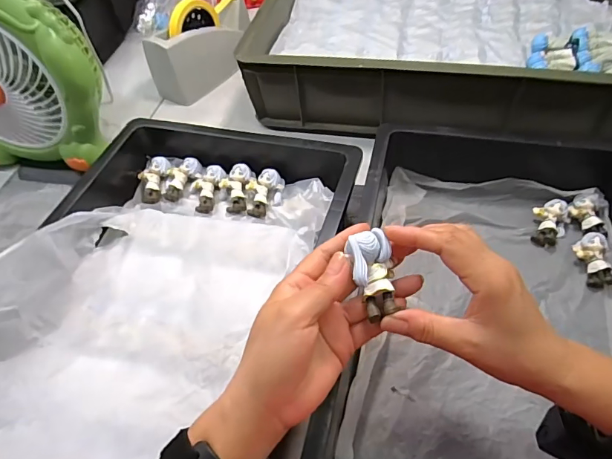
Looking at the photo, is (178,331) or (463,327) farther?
(178,331)

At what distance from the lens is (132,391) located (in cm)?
37.9

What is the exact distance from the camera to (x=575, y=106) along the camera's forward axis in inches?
20.71

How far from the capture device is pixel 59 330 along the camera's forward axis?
1.377 feet

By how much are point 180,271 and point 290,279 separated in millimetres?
214

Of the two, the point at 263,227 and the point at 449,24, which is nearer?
the point at 263,227

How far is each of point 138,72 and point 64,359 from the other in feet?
1.778

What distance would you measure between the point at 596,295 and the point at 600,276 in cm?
2.3

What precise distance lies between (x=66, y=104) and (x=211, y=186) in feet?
0.649

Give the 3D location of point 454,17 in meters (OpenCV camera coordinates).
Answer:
(0.245, -0.344, 0.692)

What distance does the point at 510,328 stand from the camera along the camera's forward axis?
0.255 metres

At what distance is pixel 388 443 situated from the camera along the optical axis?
36.1 cm

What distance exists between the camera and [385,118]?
1.946 ft

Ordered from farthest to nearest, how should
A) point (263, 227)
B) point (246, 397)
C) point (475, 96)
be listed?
point (475, 96) > point (263, 227) > point (246, 397)

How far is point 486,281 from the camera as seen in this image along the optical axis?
0.257 meters

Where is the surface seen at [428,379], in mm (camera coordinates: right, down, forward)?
(120, 146, 398)

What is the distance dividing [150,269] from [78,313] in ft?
0.257

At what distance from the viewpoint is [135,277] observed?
45.9 centimetres

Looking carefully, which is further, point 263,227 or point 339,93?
point 339,93

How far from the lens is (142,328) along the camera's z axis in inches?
16.51

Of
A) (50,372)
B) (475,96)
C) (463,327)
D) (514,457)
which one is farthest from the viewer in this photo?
(475,96)

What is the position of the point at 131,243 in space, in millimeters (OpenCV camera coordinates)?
(-192, 18, 487)

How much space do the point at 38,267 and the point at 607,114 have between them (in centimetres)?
66.4
